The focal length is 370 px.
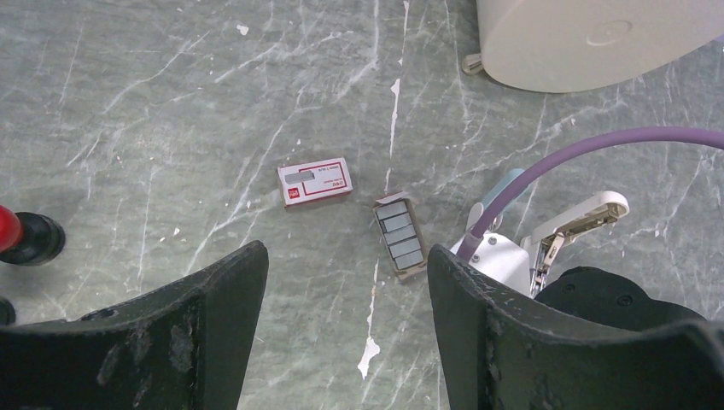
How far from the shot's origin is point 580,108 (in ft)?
1.689

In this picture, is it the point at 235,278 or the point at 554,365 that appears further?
the point at 235,278

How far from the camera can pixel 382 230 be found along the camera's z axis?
0.381m

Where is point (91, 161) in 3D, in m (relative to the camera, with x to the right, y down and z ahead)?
(-0.238, -0.041, 0.322)

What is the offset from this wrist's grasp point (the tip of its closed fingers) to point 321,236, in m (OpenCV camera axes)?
(-0.033, 0.011, 0.219)

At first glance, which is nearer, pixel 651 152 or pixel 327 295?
pixel 327 295

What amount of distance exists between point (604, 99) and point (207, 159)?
0.549 m

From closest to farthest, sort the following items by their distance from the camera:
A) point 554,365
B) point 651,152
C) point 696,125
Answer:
1. point 554,365
2. point 651,152
3. point 696,125

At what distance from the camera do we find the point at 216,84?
1.211ft

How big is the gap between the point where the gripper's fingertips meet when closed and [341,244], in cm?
22.5

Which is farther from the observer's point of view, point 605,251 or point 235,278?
point 605,251

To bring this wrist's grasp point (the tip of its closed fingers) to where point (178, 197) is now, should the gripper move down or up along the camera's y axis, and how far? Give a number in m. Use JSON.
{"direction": "up", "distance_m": 0.026}

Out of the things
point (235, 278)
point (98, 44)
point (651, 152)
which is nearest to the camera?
point (235, 278)

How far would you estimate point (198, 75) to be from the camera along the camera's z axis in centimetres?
36.6

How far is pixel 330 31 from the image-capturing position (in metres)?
0.421

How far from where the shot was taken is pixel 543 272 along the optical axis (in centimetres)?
40.5

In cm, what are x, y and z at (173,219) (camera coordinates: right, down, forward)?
(-17.0, 1.1, 33.2)

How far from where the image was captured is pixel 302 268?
1.169ft

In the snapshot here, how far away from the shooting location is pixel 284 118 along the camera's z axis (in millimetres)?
383

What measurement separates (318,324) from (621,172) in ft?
1.535

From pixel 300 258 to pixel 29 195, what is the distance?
23.2 centimetres

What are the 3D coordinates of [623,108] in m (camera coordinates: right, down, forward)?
(0.391, -0.146, 0.542)

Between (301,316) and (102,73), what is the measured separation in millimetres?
294

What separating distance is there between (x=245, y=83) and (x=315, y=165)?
0.375 ft

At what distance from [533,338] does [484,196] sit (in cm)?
37.7

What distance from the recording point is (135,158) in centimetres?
33.3

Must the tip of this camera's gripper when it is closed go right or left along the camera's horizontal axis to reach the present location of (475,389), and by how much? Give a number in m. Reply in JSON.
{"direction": "right", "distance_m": 0.033}
